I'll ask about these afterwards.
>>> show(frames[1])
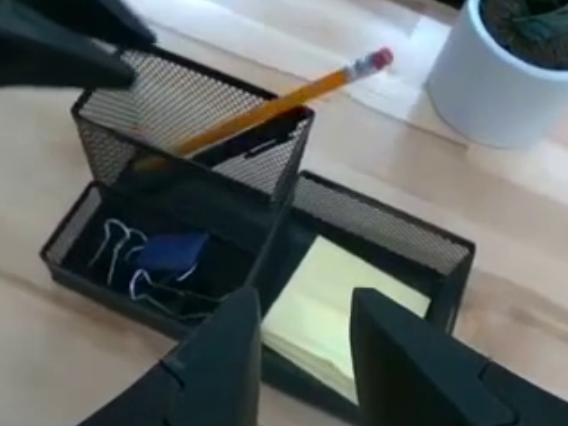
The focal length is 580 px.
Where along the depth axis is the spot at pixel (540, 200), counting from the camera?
15.6 inches

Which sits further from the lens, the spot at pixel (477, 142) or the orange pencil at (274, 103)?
The spot at pixel (477, 142)

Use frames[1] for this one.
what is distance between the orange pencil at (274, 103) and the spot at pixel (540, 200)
8.4 inches

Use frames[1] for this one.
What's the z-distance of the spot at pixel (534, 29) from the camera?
14.0 inches

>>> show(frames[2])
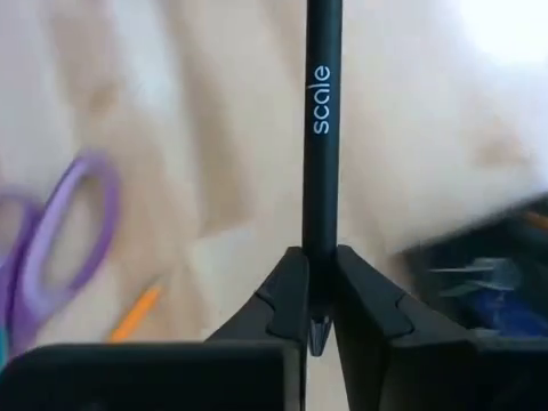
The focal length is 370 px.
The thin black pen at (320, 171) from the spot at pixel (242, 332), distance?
2.0 inches

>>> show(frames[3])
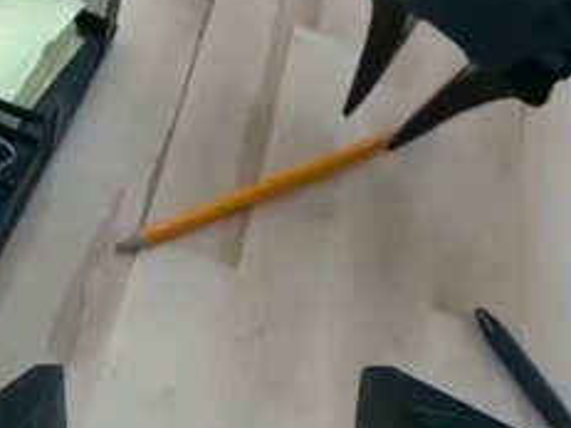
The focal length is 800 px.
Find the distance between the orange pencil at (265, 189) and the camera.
14.3 inches

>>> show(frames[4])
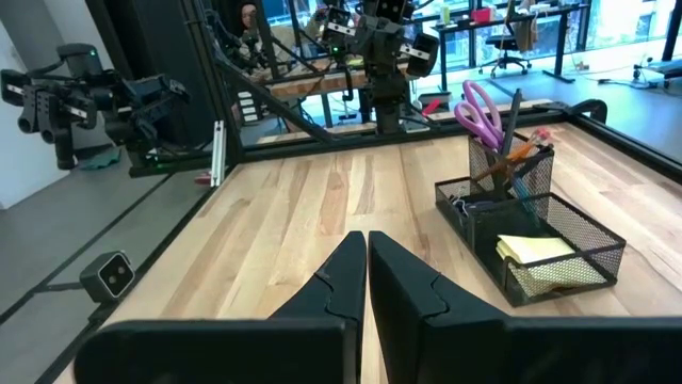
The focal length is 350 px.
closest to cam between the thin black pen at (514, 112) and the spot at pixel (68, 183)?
The thin black pen at (514, 112)

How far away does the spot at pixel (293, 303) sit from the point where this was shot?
2.5 inches

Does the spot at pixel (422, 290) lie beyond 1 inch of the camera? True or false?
True

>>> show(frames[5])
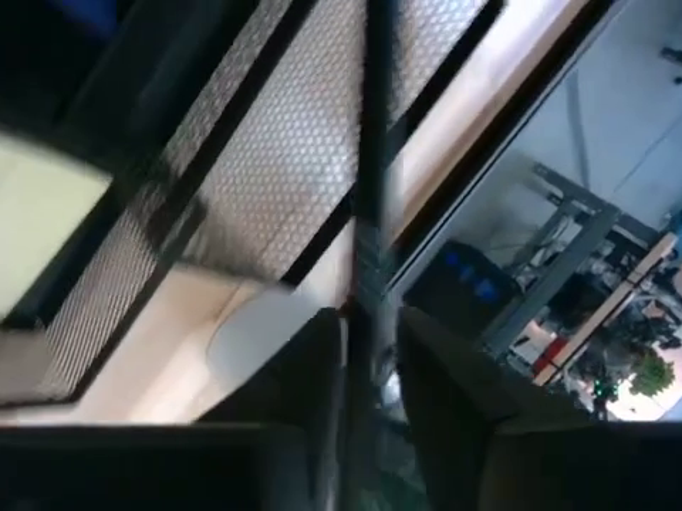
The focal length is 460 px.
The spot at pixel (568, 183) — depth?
104.3 inches

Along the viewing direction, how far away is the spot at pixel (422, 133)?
12.4 inches

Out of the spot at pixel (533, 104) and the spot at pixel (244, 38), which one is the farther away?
The spot at pixel (533, 104)

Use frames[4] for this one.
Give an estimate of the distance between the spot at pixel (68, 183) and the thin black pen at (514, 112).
188.2 inches

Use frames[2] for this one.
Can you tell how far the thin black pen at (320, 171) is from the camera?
3.9 inches

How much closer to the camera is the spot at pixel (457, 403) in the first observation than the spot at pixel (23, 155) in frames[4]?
135.8 inches

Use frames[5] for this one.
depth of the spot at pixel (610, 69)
94.8 inches

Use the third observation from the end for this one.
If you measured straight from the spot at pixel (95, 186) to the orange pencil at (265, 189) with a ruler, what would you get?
3.0 inches

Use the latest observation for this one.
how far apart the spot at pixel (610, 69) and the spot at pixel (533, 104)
100.3 inches

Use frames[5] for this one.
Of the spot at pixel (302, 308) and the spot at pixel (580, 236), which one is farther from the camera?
The spot at pixel (580, 236)

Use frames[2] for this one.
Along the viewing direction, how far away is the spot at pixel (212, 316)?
7.7 inches

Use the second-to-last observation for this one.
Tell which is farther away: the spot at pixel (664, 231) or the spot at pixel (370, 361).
The spot at pixel (664, 231)

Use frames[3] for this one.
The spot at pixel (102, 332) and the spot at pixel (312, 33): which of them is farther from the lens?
The spot at pixel (312, 33)

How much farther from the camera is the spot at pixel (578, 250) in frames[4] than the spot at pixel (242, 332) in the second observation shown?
12.0 inches

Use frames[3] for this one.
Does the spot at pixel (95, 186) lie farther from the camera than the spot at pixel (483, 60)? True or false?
True

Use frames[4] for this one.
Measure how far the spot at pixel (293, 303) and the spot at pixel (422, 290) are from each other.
1.0 inches

